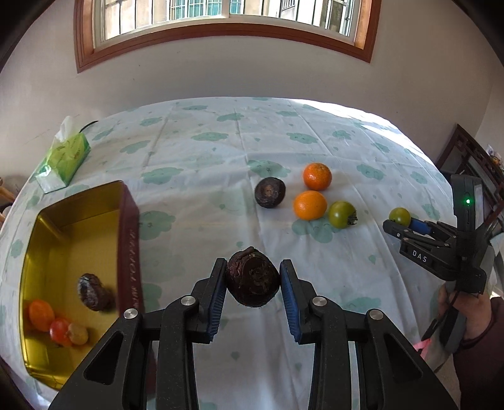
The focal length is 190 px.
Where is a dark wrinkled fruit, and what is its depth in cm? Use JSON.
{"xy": [252, 279], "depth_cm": 10.2}
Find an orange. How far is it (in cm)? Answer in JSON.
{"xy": [310, 204], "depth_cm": 21.5}
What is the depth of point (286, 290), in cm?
9.5
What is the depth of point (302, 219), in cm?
23.2
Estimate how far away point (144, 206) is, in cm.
22.9
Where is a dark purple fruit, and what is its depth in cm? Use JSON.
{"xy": [97, 298], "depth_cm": 12.7}
